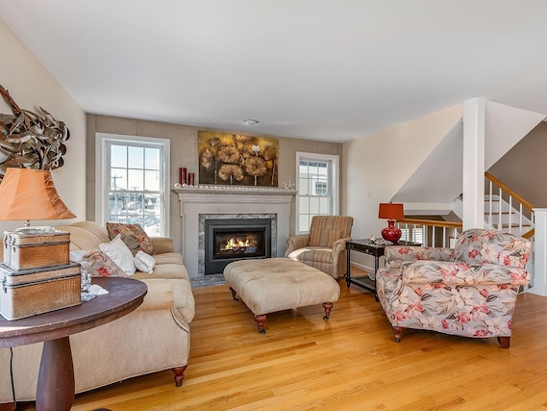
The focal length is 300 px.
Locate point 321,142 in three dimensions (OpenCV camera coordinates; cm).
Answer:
(91, -117, 558)

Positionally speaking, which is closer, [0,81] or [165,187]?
[0,81]

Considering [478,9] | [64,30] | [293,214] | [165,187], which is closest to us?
[478,9]

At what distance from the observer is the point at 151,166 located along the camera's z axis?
4.44m

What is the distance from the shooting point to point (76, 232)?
8.44ft

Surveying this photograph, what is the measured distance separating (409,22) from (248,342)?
2593 millimetres

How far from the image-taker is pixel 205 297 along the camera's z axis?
11.8ft

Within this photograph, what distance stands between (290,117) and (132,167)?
235 centimetres

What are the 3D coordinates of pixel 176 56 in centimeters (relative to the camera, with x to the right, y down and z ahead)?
(-78, -120, 245)

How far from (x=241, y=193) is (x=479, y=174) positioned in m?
3.20

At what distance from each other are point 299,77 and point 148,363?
101 inches

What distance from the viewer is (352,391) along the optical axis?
178cm

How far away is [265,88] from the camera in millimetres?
3087

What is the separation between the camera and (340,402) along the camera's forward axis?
65.9 inches

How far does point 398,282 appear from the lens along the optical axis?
2.41m

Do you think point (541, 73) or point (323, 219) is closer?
point (541, 73)

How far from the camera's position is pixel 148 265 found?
9.10 ft

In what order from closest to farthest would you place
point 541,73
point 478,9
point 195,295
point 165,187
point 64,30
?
point 478,9
point 64,30
point 541,73
point 195,295
point 165,187

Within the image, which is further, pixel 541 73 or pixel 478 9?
pixel 541 73

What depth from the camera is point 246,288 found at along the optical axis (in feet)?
8.88

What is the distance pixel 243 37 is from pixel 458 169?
373cm

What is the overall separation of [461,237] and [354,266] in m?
2.45

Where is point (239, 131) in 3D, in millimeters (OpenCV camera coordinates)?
(-530, -1185, 4825)
